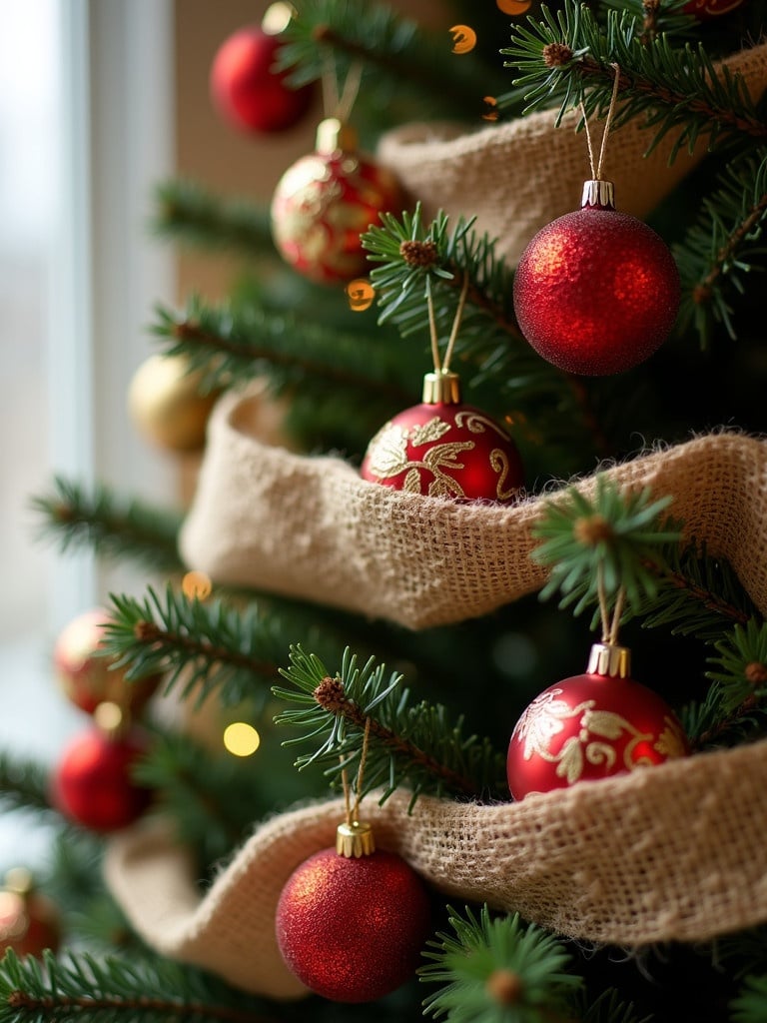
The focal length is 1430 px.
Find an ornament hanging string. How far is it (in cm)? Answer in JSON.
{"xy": [606, 128], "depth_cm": 56.3}
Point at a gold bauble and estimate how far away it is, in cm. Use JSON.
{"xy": [170, 403], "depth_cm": 87.7}
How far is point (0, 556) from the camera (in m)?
1.193
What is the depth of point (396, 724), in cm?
59.2
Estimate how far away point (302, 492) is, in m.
0.661
